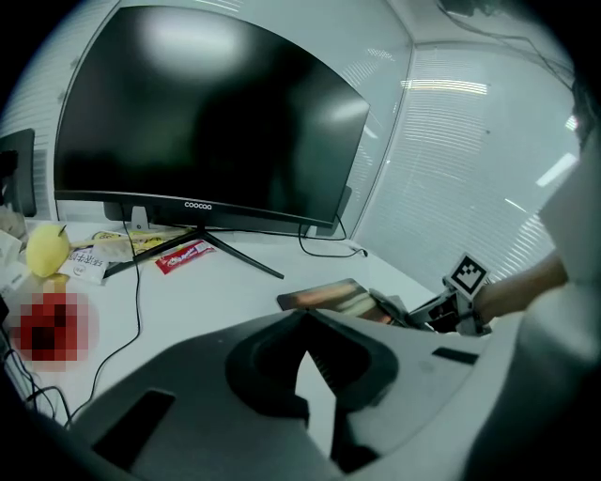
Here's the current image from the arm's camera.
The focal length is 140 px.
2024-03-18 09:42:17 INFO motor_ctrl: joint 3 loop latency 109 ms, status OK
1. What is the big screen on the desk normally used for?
Displaying a computer's output
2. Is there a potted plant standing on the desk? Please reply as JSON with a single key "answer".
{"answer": "no"}
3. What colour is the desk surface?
White
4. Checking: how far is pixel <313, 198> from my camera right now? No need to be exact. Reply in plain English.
Pixel <313, 198> sits about 31 cm away.
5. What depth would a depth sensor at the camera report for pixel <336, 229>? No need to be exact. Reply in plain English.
71 cm.
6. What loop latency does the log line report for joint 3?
109 ms
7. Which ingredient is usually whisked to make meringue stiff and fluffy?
Egg whites
